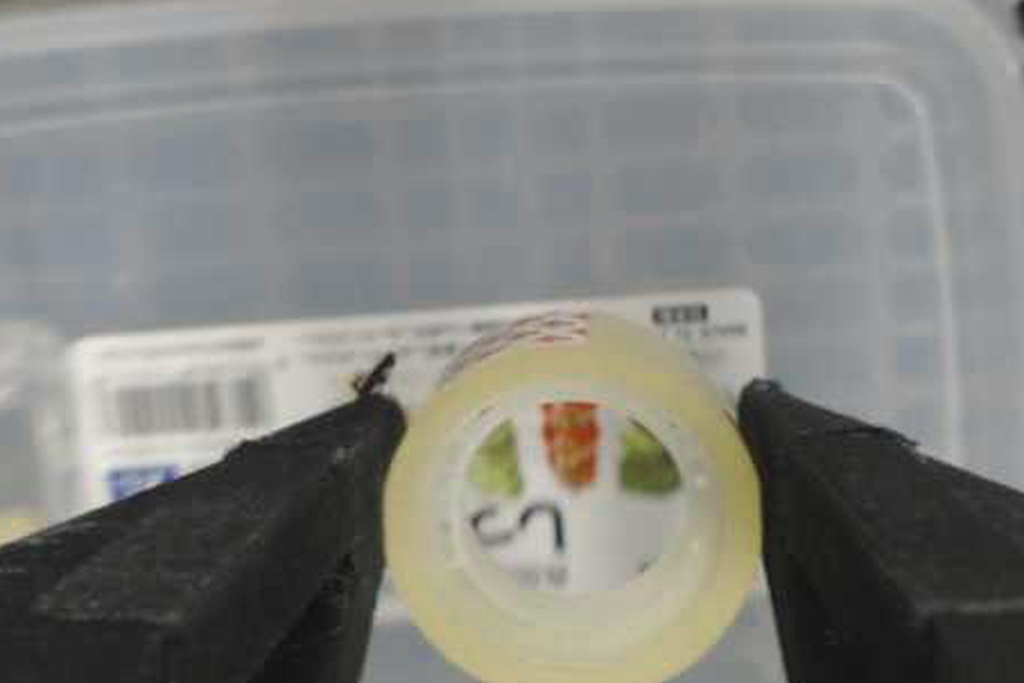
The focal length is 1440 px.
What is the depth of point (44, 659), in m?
0.09
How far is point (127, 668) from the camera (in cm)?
9.4
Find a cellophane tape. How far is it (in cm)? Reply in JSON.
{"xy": [575, 505], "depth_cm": 24.0}
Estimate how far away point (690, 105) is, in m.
0.23
